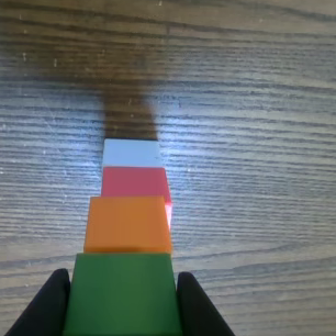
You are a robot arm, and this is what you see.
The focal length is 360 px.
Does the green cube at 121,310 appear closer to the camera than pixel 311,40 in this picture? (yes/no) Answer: Yes.
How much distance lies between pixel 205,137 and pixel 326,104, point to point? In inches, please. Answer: 2.2 in.
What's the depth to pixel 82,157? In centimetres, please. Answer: 17.1 cm.
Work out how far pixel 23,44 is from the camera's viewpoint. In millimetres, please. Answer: 144 mm.
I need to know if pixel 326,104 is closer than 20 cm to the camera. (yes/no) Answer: Yes.
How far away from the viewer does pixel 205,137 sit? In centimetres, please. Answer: 17.4 cm.
